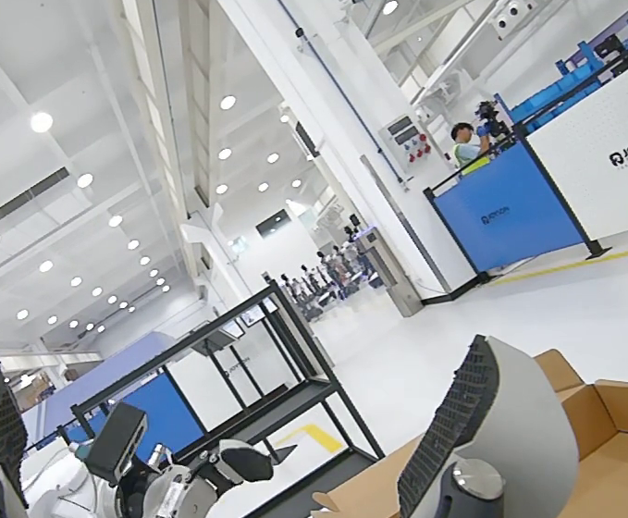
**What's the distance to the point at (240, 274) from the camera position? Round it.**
about 5.7m

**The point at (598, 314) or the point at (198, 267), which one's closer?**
the point at (598, 314)

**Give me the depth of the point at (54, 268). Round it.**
about 5.6m

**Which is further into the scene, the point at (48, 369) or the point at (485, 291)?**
the point at (48, 369)

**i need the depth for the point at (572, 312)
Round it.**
about 2.8m

